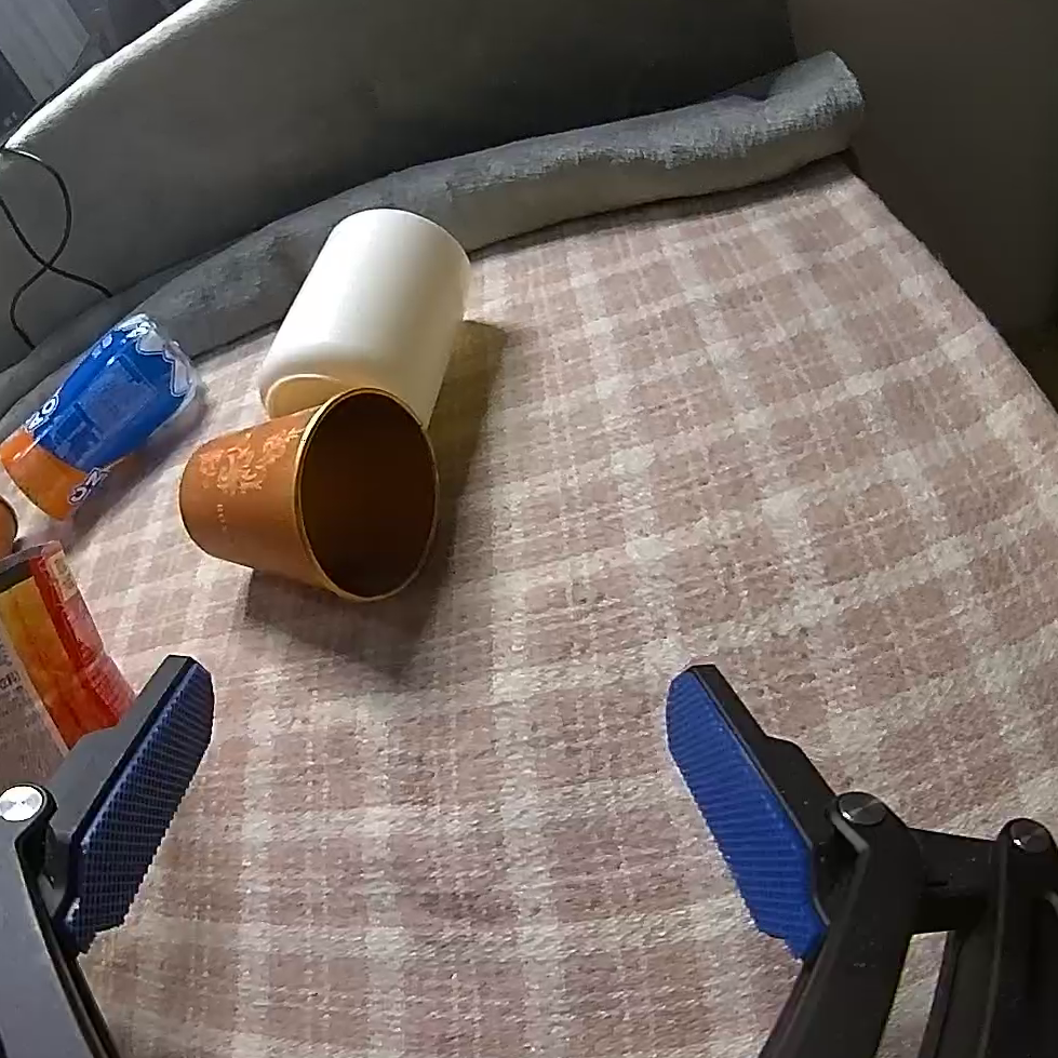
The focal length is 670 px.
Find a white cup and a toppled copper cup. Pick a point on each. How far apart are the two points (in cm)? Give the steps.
White cup: at (373, 318), depth: about 24.6 cm
Toppled copper cup: at (324, 494), depth: about 25.5 cm
Difference in the image plane: about 6.9 cm
Depth difference = 25.5 - 24.6 = 0.9 cm
Total distance = sqrt(difference in the image plane^2 + depth difference^2) = sqrt(6.9^2 + 0.9^2) = 7.0 cm
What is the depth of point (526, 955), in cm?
14.6
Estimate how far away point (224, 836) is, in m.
0.203
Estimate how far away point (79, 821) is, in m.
0.069
